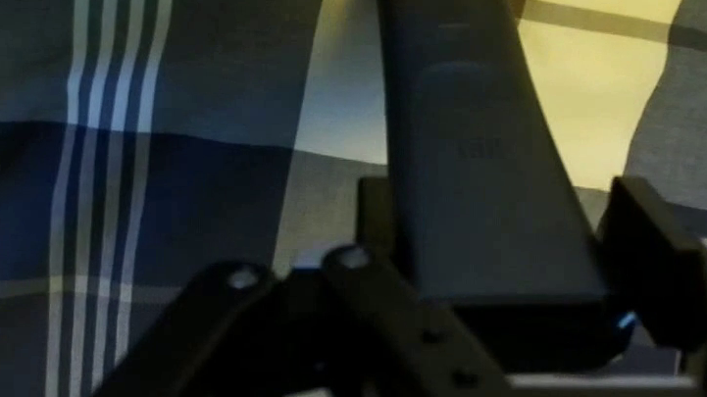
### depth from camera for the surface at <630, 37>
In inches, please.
approx. 12.3in

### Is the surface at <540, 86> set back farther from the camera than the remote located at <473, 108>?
yes

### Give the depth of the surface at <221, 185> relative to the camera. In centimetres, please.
approx. 31.5cm

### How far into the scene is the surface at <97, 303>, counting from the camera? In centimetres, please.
approx. 33.2cm

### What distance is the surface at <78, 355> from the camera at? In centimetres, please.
approx. 34.1cm

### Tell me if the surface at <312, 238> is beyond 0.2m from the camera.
yes

